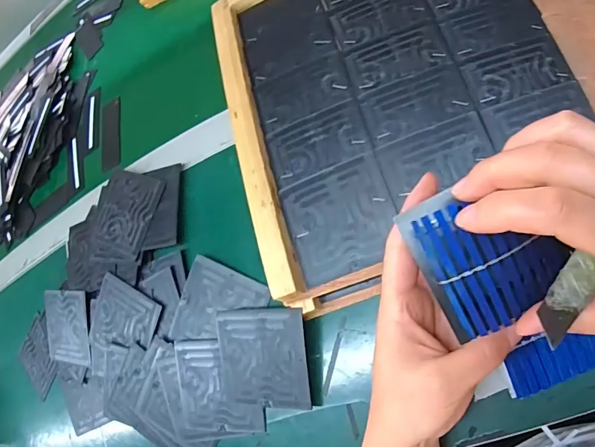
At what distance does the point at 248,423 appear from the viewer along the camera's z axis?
14.01 inches

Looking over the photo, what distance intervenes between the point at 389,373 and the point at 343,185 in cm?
14.6

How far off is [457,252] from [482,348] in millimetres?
53

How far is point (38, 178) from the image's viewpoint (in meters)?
0.531

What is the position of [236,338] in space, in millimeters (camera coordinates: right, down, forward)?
(-50, 90, 360)

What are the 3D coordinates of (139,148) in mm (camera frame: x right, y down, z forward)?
(-168, -83, 469)

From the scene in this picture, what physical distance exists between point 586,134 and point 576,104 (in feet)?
0.462

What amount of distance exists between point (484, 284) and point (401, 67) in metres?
0.194

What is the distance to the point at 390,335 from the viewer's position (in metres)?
0.242

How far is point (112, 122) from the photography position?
509mm

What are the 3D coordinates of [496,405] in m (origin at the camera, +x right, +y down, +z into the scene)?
(0.140, 0.127, 0.287)

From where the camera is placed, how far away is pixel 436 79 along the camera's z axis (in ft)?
1.063

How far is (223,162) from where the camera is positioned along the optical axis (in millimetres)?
415

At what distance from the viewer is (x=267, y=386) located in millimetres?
347

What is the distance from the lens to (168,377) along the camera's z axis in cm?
38.3

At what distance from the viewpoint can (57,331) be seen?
1.498ft

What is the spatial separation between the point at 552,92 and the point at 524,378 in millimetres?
205
